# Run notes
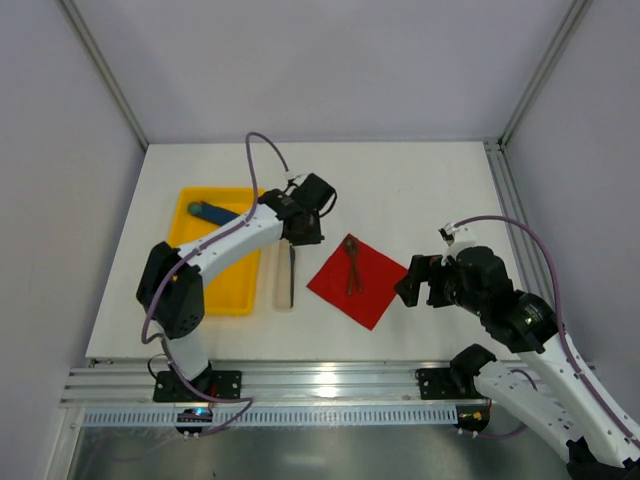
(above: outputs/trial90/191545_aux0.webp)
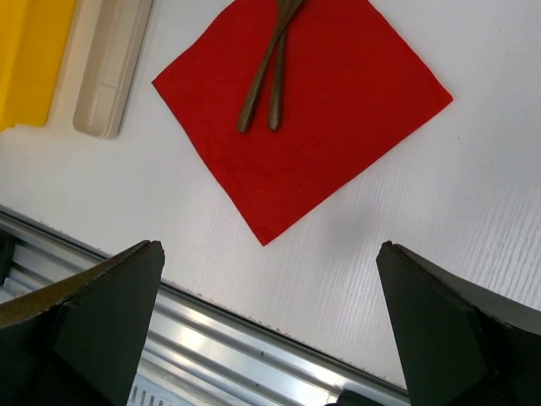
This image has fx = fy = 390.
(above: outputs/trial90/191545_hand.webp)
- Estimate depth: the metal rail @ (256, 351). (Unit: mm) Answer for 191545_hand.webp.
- About 353 mm.
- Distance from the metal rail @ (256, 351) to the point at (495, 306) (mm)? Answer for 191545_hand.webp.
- About 299 mm.
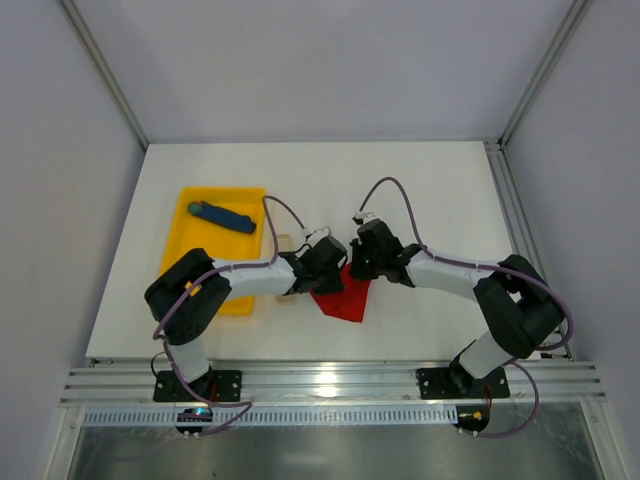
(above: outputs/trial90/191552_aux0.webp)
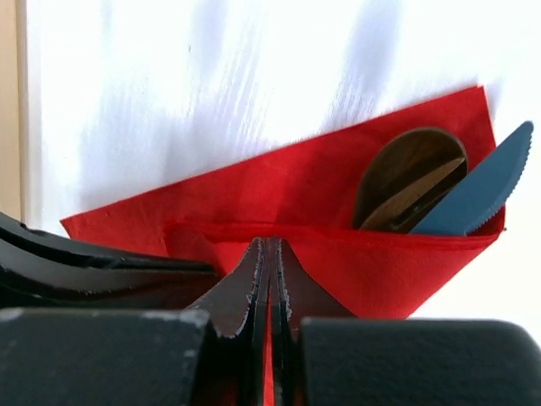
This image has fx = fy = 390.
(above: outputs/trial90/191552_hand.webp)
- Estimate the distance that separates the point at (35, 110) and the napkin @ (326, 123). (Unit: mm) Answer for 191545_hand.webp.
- About 326 mm.
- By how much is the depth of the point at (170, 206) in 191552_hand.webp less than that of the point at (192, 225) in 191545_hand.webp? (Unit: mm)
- 191 mm.
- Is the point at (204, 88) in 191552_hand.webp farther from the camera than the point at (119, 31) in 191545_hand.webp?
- No.
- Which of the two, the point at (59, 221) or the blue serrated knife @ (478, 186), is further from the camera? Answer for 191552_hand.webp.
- The point at (59, 221).
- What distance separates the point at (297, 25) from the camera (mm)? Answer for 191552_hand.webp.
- About 146 mm.
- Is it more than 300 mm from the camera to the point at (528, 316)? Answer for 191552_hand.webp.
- No.
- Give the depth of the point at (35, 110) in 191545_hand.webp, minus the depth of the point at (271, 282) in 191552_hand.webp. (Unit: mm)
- 328 mm.
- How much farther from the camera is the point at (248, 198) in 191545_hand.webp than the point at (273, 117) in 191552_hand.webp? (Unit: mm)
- 194 mm.
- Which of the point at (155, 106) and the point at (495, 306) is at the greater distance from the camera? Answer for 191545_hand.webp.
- The point at (155, 106).
